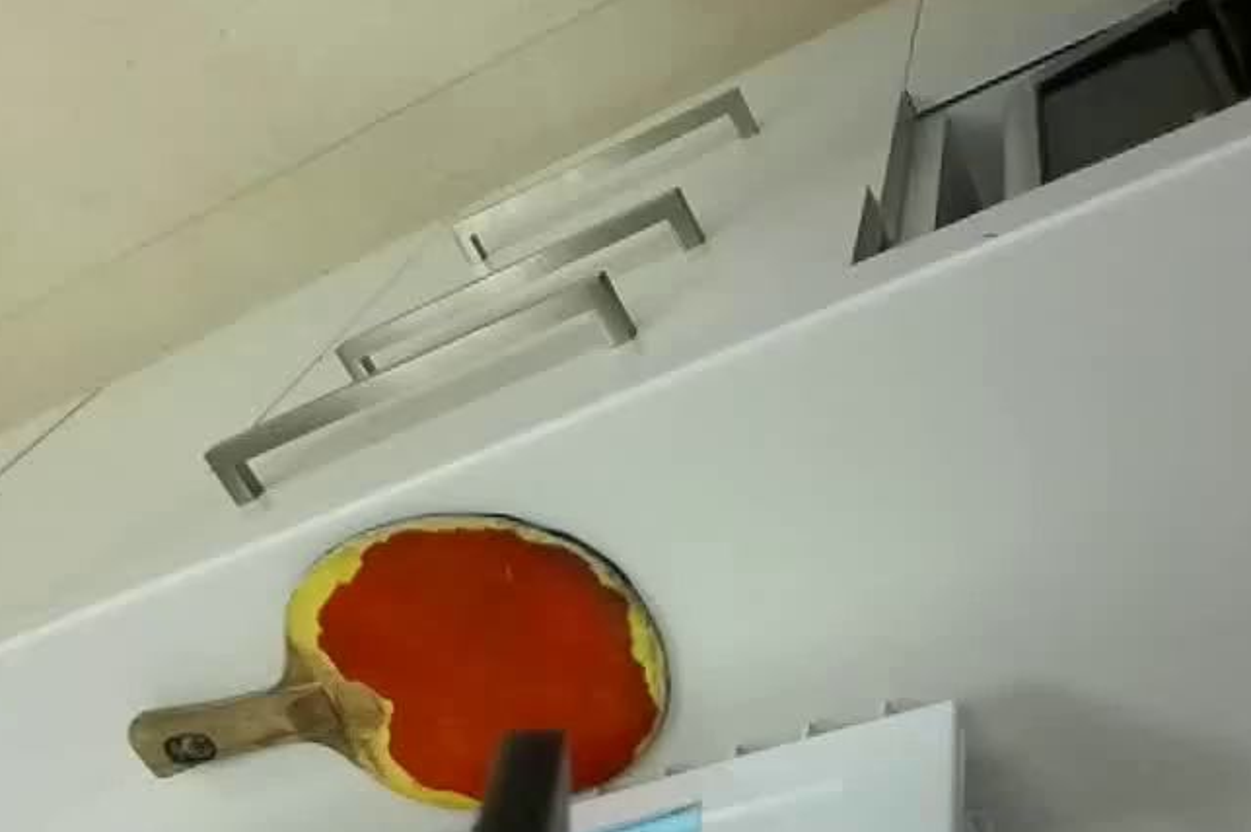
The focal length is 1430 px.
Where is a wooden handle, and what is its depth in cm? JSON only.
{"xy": [216, 729], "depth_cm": 63.4}
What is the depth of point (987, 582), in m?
0.559
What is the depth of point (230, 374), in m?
1.284
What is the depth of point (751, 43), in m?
1.313
